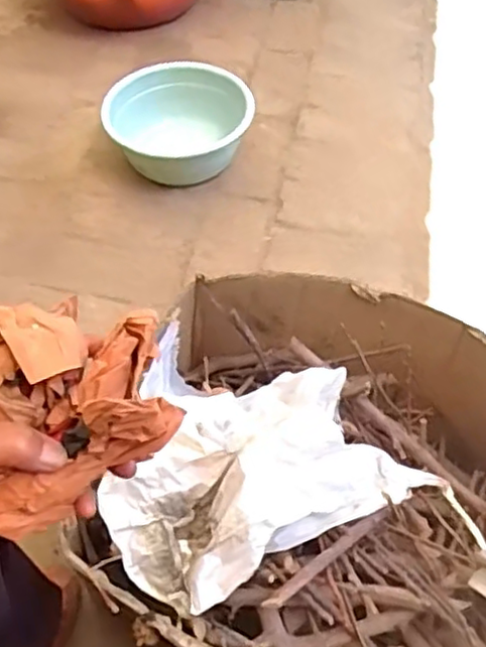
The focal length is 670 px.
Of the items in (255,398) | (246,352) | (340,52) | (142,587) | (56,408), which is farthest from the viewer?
(340,52)

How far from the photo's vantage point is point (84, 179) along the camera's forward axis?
128.4cm

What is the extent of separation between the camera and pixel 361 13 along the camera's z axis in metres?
1.566

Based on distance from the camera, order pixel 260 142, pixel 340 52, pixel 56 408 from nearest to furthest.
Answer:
pixel 56 408, pixel 260 142, pixel 340 52

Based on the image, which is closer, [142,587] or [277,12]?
[142,587]

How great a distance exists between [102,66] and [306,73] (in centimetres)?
45.0

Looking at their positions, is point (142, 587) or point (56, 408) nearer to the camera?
point (56, 408)

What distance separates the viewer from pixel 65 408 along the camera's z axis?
0.384 m

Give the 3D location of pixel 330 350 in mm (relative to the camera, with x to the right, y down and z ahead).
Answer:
(116, 35, 891)

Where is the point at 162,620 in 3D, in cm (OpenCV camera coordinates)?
(-6.9, 25.4, 58.7)

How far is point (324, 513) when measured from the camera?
674 millimetres

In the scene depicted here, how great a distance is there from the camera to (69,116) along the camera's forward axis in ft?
4.428

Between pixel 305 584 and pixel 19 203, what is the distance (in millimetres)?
861

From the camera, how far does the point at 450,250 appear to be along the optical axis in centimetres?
114.5

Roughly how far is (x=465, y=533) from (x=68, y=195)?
87.7cm

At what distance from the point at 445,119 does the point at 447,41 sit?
0.304 metres

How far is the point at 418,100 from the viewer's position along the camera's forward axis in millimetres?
1415

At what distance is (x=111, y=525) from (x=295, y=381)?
0.255 metres

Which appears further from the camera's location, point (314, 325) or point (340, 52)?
point (340, 52)

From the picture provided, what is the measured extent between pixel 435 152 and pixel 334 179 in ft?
0.692

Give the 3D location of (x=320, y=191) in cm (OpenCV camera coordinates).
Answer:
(14.3, -24.5, 123.4)

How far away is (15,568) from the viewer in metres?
0.578

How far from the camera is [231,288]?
0.824 metres
